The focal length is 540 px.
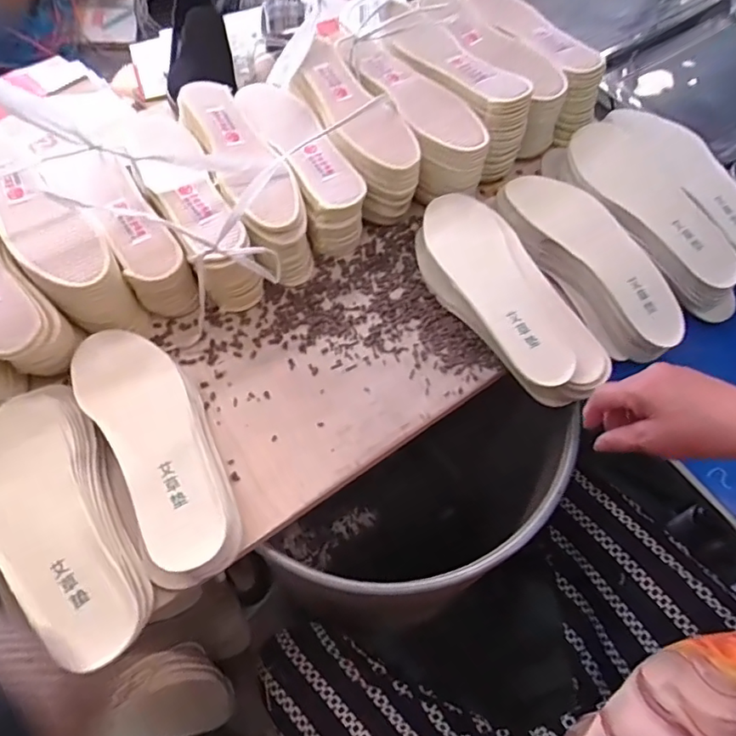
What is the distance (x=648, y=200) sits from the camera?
64.1 cm

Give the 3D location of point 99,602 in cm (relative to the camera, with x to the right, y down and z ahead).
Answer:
(-20.6, 17.9, 41.2)

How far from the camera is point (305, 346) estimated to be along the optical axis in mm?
582

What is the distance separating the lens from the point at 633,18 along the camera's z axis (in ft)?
3.198

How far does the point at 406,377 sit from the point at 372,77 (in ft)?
1.216

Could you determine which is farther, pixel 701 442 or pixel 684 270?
pixel 684 270

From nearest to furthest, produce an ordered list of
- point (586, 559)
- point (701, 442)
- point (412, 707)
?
point (701, 442) < point (412, 707) < point (586, 559)

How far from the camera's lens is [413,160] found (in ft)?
1.929

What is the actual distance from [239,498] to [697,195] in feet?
2.057

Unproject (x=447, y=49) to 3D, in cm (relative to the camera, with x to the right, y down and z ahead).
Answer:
(9.8, -39.3, 66.4)

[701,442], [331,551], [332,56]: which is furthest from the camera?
[331,551]

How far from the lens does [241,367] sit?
0.569m

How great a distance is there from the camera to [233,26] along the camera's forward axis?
0.908 m

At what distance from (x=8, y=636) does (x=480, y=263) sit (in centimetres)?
49.4

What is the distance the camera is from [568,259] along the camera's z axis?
0.597m

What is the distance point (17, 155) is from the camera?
55.7 cm

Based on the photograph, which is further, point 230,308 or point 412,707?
point 230,308

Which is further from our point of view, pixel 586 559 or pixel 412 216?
pixel 412 216

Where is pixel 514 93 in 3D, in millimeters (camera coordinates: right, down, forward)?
(169, -316, 618)

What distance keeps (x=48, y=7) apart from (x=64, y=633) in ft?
7.657

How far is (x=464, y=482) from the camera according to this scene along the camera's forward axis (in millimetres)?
1127

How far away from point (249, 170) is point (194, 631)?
2.404 feet

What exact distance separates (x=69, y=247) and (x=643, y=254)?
1.975 ft
